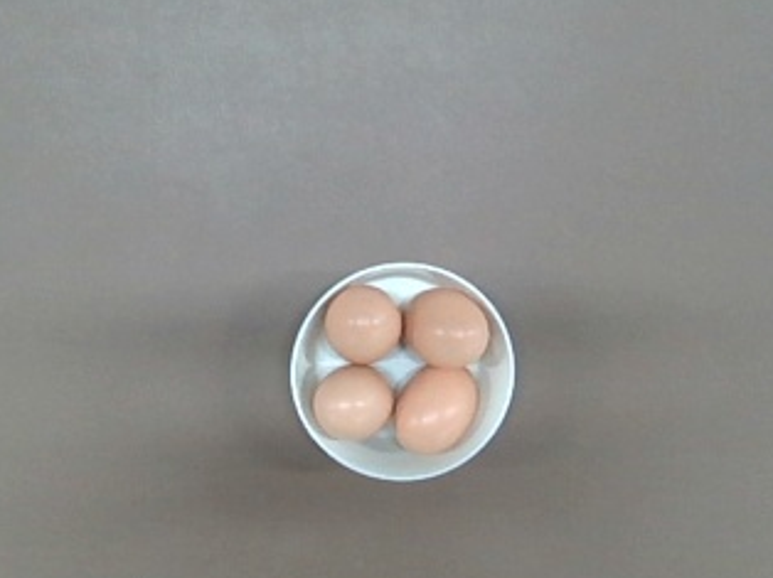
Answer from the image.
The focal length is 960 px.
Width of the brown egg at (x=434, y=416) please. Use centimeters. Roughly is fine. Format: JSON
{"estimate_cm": 4}

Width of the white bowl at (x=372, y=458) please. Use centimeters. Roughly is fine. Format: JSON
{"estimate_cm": 12}

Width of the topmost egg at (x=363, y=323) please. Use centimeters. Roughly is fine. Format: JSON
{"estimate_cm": 4}

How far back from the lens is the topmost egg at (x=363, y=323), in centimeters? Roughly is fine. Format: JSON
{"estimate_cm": 50}

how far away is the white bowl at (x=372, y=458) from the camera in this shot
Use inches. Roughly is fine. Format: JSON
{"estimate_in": 21}

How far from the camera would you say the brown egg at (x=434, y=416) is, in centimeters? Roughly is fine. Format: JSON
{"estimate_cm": 51}

